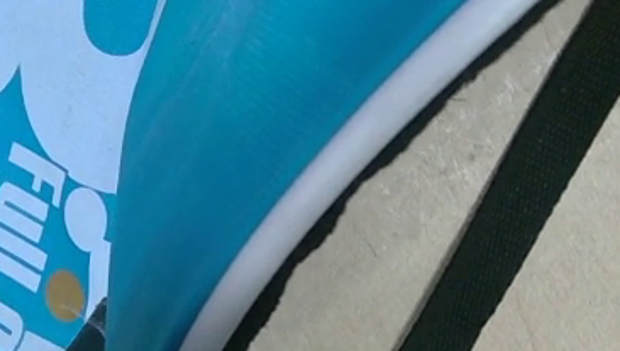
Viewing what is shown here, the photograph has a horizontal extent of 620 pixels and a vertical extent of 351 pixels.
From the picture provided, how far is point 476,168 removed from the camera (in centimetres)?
20.7

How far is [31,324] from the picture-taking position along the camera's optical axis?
0.187 meters

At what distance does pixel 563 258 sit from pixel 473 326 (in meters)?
0.031

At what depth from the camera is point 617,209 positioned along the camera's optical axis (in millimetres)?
215

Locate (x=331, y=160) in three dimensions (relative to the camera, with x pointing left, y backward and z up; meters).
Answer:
(-0.002, -0.071, 0.001)

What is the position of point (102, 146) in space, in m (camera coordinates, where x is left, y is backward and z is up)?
(0.053, -0.181, 0.007)

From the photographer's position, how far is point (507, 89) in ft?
0.671

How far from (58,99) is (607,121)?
146 millimetres

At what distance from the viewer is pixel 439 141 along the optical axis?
0.670 ft

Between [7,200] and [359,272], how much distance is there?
0.098 metres

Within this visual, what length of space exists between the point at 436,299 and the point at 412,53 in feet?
0.499

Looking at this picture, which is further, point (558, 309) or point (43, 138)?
point (558, 309)

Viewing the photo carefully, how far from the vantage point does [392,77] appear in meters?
0.070

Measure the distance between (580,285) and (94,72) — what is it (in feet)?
0.481

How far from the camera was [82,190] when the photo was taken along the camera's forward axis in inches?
7.17

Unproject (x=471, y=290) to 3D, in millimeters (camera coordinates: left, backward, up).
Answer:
(-44, -213, -33)

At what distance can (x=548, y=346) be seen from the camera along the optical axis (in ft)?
0.720

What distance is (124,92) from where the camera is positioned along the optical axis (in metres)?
0.178

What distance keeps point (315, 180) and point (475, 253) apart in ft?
0.488
